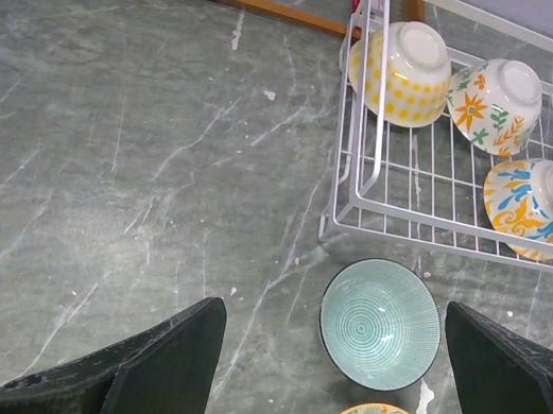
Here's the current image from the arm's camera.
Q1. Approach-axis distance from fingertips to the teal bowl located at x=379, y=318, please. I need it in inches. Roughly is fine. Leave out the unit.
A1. 5

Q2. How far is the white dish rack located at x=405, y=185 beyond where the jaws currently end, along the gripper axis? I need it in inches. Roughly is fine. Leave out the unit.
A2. 11

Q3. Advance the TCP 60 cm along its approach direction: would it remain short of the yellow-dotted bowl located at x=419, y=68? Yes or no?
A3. No

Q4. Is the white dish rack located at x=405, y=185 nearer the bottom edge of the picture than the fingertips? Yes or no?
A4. No

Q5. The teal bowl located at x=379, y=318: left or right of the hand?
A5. right

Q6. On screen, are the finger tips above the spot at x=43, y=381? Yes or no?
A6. Yes

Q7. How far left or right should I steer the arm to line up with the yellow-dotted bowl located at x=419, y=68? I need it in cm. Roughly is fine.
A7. right 8

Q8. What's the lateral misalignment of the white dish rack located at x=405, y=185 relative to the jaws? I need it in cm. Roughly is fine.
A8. right 7

